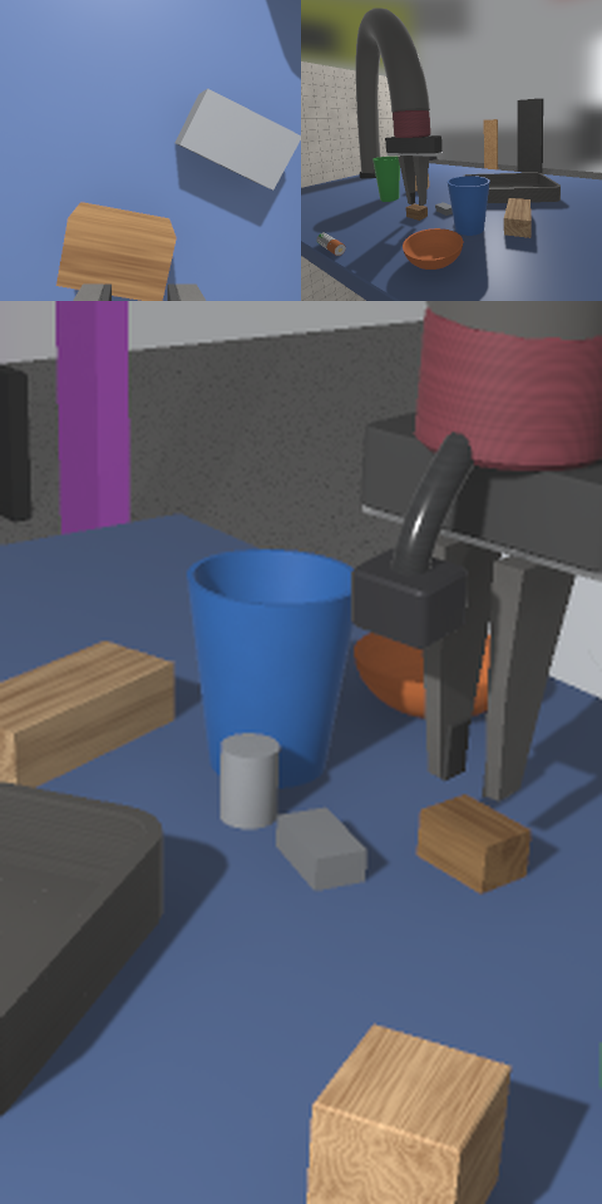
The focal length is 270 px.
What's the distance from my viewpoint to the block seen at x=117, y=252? 94 millimetres.
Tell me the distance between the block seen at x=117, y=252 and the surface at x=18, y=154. Straight line: 58 millimetres.
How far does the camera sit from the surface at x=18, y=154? Roughly 112 millimetres from the viewpoint.
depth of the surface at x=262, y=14 I'd estimate 113 millimetres.
